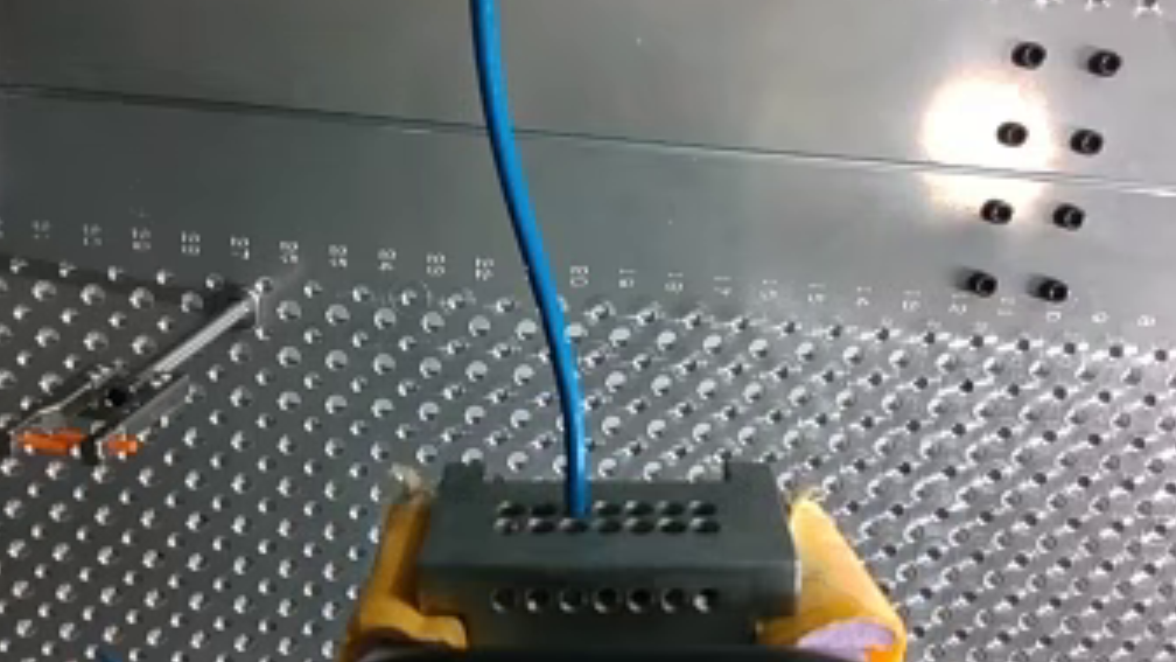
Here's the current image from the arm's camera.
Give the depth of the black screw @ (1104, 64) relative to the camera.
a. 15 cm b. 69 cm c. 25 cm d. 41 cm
d. 41 cm
